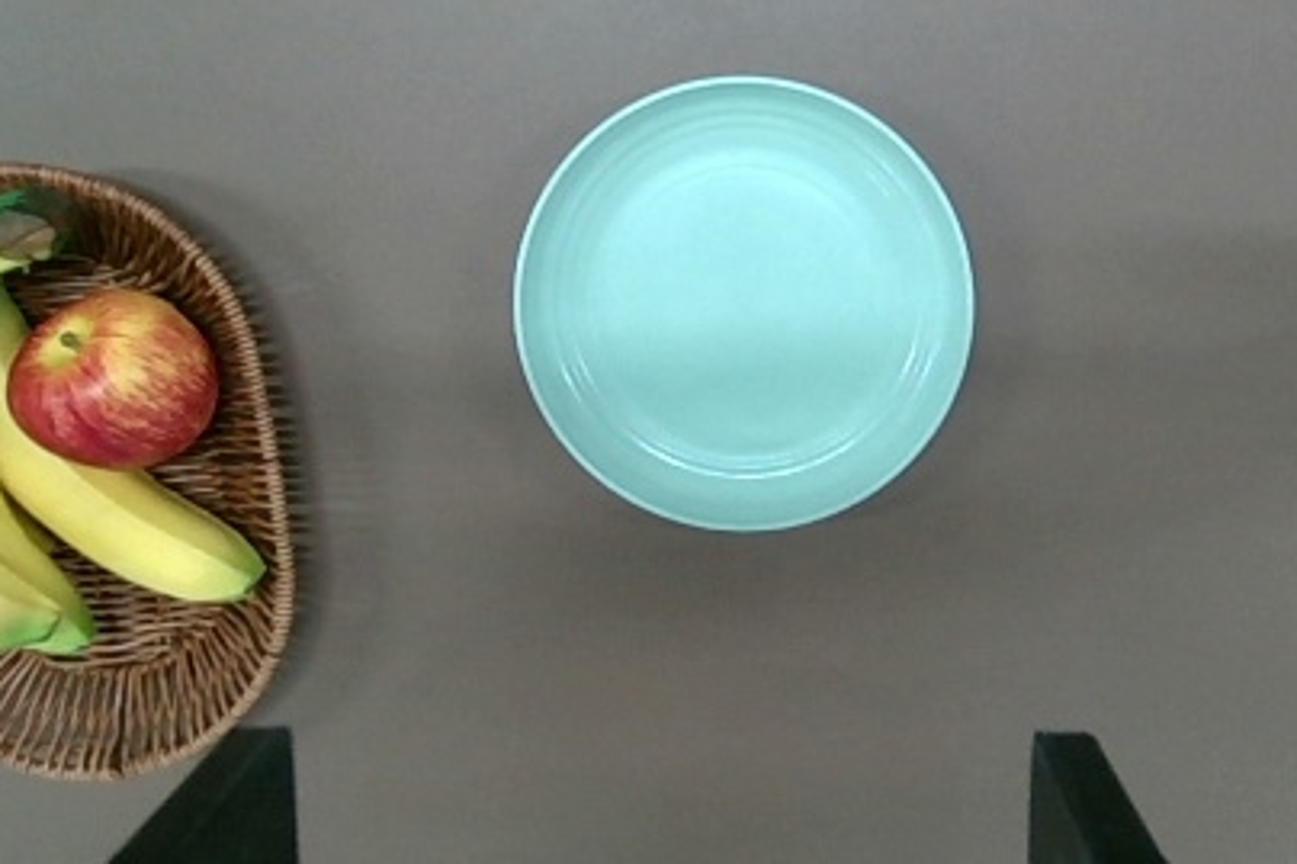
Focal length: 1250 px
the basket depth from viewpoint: 57.0 cm
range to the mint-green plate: 54.9 cm
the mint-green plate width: 19.6 cm
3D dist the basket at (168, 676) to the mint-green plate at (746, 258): 32.9 cm
